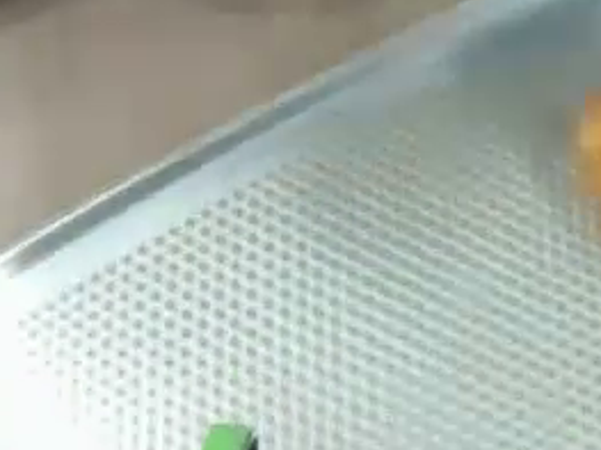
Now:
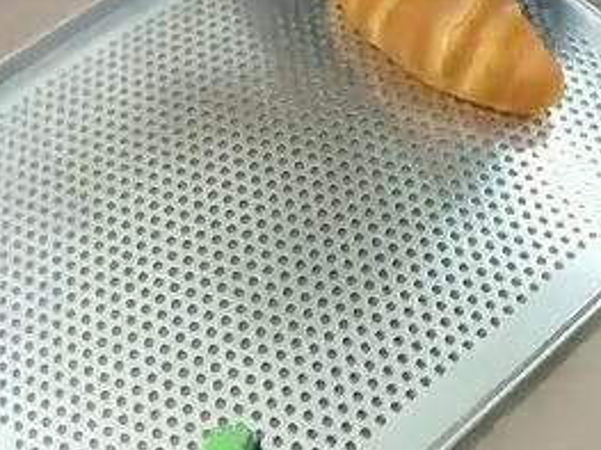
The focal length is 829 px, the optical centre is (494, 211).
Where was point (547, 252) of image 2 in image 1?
out of view
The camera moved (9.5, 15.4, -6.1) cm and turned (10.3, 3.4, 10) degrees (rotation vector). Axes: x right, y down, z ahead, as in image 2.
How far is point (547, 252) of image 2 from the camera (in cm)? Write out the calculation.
Same point in image 1: out of view, so can't triangulate
Depth ~ 37.3 cm
